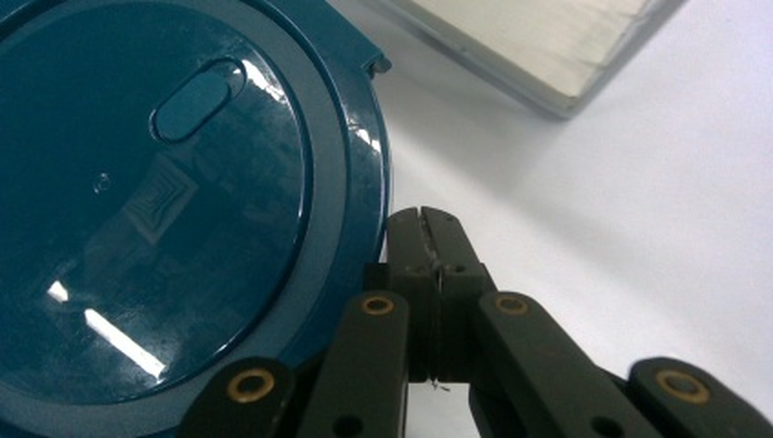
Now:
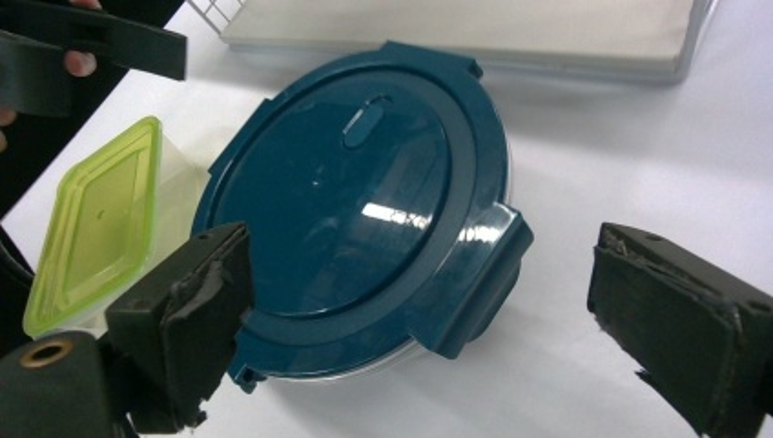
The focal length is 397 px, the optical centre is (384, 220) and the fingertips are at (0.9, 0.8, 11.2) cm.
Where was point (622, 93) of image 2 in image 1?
[511, 109]
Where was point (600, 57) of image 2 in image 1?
[504, 59]
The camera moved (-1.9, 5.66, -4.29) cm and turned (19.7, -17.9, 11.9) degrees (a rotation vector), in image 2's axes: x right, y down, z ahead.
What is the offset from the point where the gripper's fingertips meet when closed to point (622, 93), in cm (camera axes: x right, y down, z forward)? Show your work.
Match in image 1: (511, 109)
Lens distortion: small
Without the rotation = (511, 109) rotated by (-19.7, 17.9, -11.9) degrees = (642, 202)
Disparity in y = 202 - 93 = 109 px
Pixels from centre = 202 - 220 = -18 px
Depth = (focal length * move down - pixels from centre * move ahead) / disparity = (397 * 5.66 - (-18) * (-4.29)) / 109 = (2247.02 - 77.22) / 109 = 2169.8 / 109 = 19.9 cm
Right of the camera = (x - centre x) * depth / focal length = (622 - 384) * 19.9 / 397 = 11.9 cm
Down from the camera = (y - centre y) * depth / focal length = (93 - 220) * 19.9 / 397 = -6.4 cm
From the fingertips = (right, down, depth) - fingertips = (11.9, -6.4, 19.9) - (0.9, 0.8, 11.2) = (11.0, -7.2, 8.7) cm
Between the fingers? no
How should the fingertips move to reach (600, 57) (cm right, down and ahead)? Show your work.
Match in image 1: (504, 59)
Lens distortion: small
Without the rotation = (504, 59) rotated by (-19.7, 17.9, -11.9) degrees = (614, 157)
Disparity in y = 157 - 57 = 100 px
Pixels from centre = 157 - 220 = -63 px
Depth = (focal length * move down - pixels from centre * move ahead) / disparity = (397 * 5.66 - (-63) * (-4.29)) / 100 = (2247.02 - 270.27) / 100 = 1976.75 / 100 = 19.8 cm
Right of the camera = (x - centre x) * depth / focal length = (600 - 384) * 19.8 / 397 = 10.8 cm
Down from the camera = (y - centre y) * depth / focal length = (57 - 220) * 19.8 / 397 = -8.1 cm
From the fingertips = (right, down, depth) - fingertips = (10.8, -8.1, 19.8) - (0.9, 0.8, 11.2) = (9.9, -8.9, 8.6) cm
Between the fingers? no
